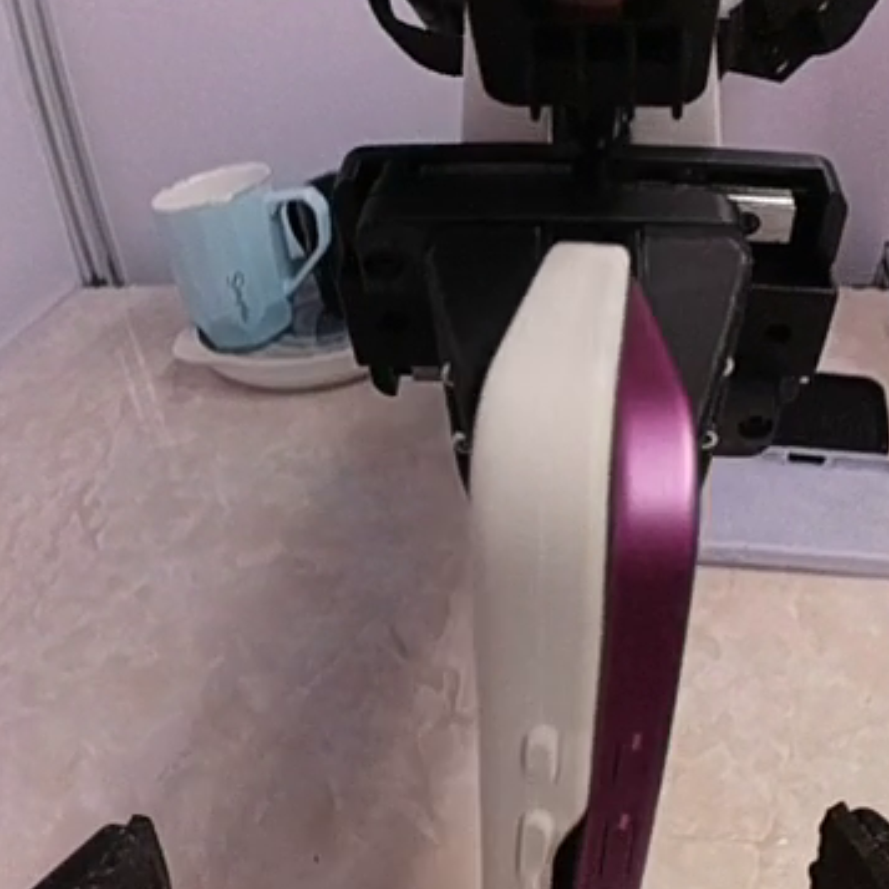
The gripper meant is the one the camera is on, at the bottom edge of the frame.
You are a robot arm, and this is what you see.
> Find: distance between gripper tips and the cream phone case at (536, 586). (Unit: centimeters)
Around 4 centimeters.
> Does the purple phone at (653, 661) appear on the right-hand side relative to the gripper?
Yep.
> Along the hand's up/down axis, how far is the purple phone at (653, 661) from the gripper's pointing line in centimeters?
Up 3 centimeters.
> Depth of the purple phone at (653, 661) from the viewer in centimeters?
Around 8 centimeters.
